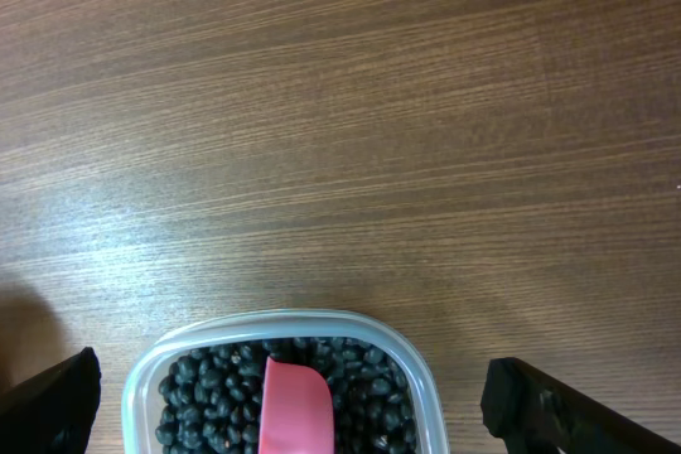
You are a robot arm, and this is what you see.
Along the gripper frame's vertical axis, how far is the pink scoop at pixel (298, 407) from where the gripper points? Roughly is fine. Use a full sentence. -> The up/down move of the end effector in its own frame that lines it up with the pink scoop at pixel (298, 407) is 9 cm down.
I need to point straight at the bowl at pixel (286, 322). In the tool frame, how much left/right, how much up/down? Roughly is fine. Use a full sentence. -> To center the bowl at pixel (286, 322) on the tool axis, the gripper moves 1 cm left and 5 cm down.
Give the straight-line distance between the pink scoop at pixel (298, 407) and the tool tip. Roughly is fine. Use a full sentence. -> The Euclidean distance from the gripper fingertips to the pink scoop at pixel (298, 407) is 11 cm.
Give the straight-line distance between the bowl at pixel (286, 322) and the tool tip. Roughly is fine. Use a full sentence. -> The Euclidean distance from the gripper fingertips to the bowl at pixel (286, 322) is 10 cm.
